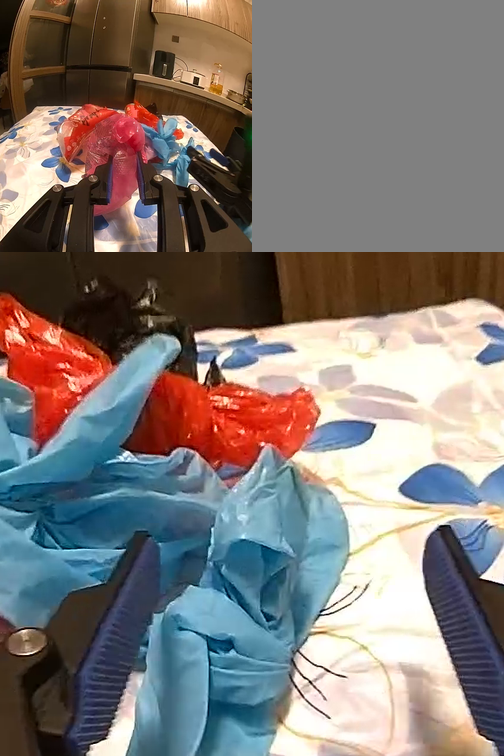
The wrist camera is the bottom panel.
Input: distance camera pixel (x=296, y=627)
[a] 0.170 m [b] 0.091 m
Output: [a] 0.170 m
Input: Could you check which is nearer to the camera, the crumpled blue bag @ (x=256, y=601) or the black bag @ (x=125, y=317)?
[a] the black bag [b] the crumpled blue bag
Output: [b] the crumpled blue bag
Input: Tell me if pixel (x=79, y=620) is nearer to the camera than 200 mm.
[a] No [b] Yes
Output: [b] Yes
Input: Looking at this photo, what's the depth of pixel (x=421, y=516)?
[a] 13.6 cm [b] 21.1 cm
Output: [b] 21.1 cm
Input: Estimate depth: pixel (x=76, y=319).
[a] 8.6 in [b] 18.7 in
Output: [a] 8.6 in
